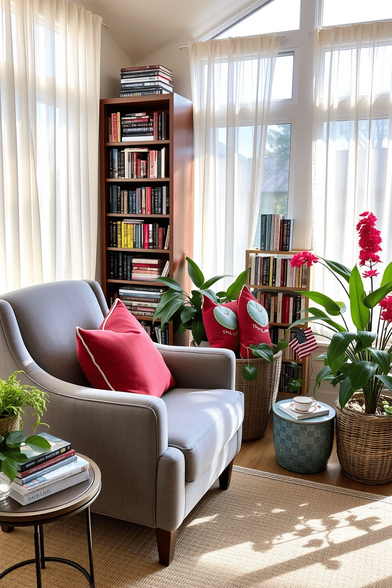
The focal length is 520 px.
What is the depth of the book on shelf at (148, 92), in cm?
339.8
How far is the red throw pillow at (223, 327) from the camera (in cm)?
275.0
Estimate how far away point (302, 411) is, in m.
2.54
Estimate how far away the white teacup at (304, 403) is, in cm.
251.8
